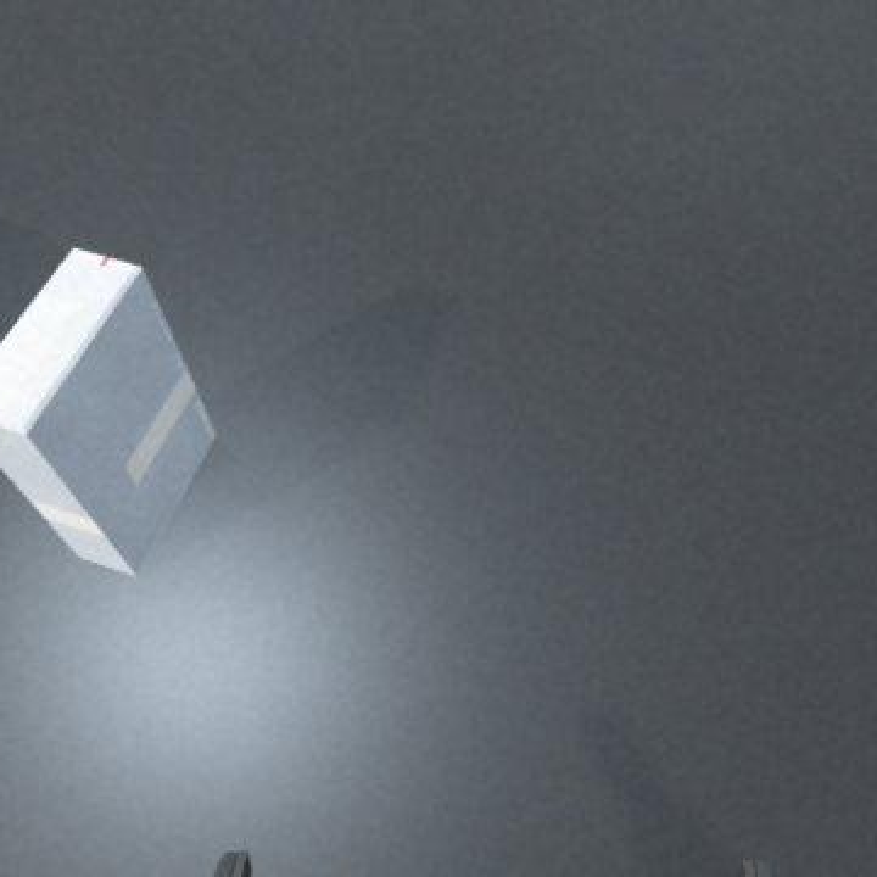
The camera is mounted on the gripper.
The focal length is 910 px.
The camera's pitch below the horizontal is 59°.
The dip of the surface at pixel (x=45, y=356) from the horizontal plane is 0°.
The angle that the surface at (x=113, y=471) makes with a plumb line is 0°.
